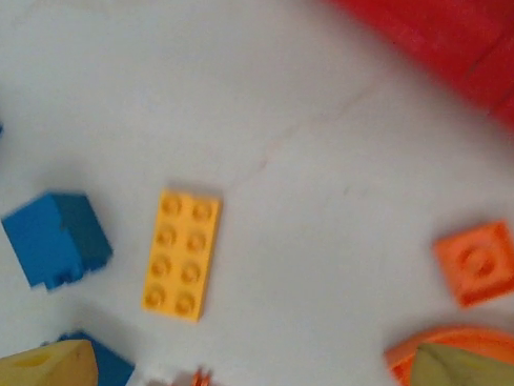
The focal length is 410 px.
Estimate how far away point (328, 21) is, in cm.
20.5
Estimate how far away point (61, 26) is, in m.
0.230
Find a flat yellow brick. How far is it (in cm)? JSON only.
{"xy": [182, 254], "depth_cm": 20.9}
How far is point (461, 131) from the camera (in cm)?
19.5
